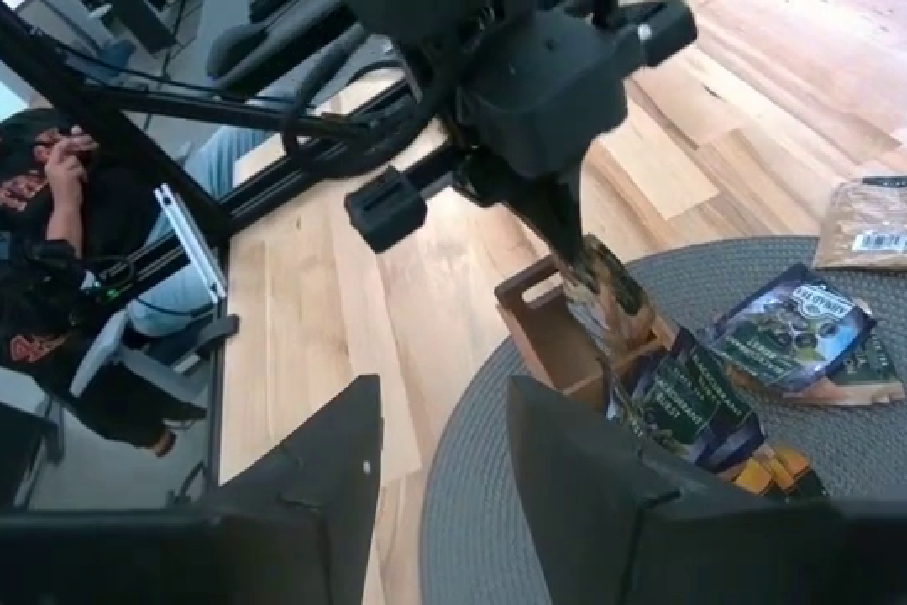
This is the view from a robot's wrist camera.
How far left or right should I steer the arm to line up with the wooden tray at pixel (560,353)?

101 mm to the right

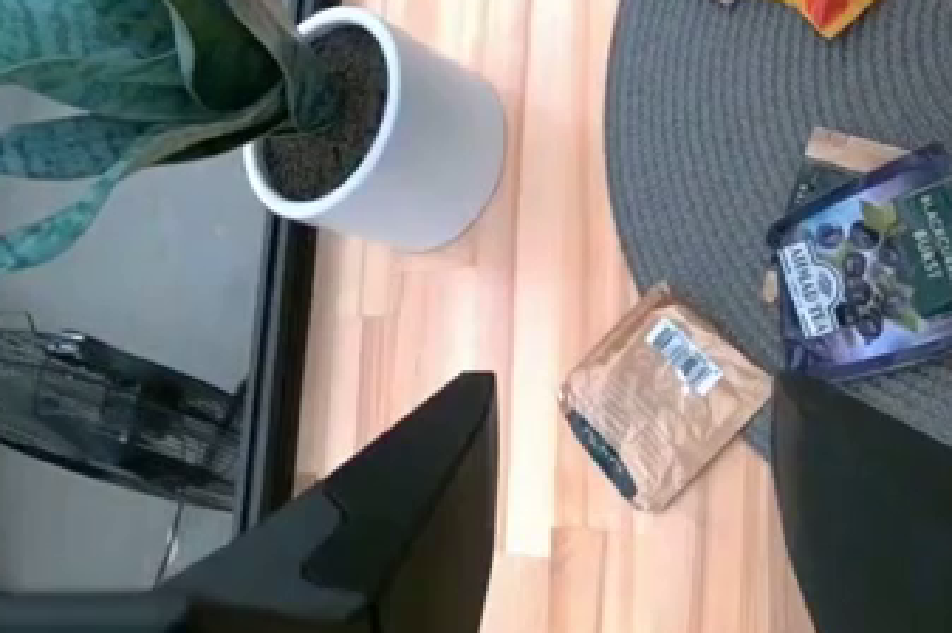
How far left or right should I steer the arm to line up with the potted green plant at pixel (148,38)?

153 mm to the left

